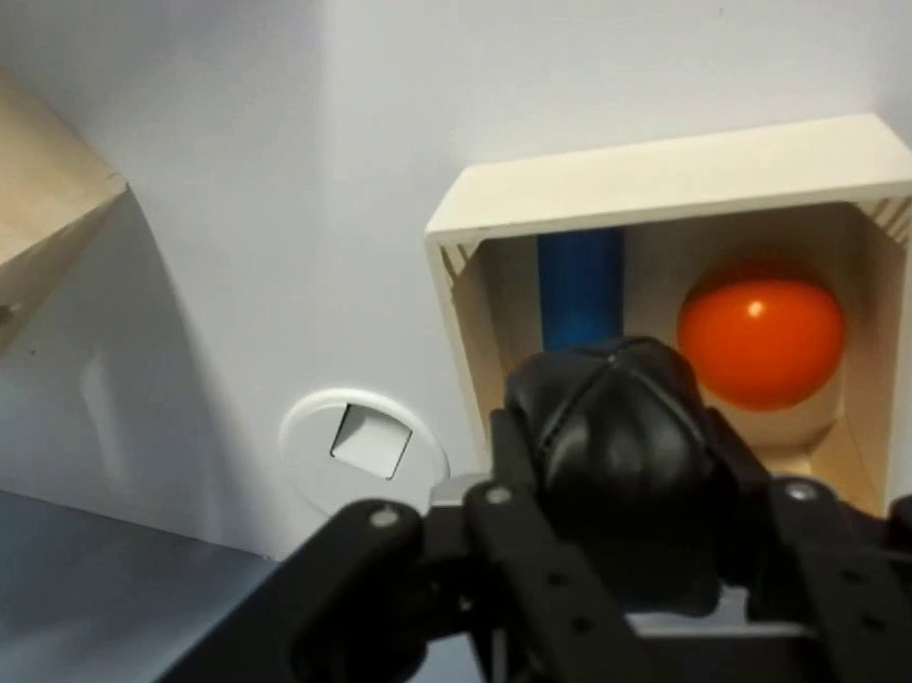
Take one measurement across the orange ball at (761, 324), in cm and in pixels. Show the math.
True span ≈ 4.2 cm
Endpoints: (761, 278), (761, 410)
Span in pixels = 410 − 278 = 132 px
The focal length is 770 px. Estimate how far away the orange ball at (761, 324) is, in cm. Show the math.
Depth = focal length × true span ÷ span in pixels = 770 × 4.2 ÷ 132 = 24.5 cm
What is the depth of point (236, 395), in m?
0.361
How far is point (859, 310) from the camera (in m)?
0.253
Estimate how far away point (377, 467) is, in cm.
36.6
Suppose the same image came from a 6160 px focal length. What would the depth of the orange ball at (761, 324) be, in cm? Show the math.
Depth = focal length × true span ÷ span in pixels = 6160 × 4.2 ÷ 132 = 196.0 cm
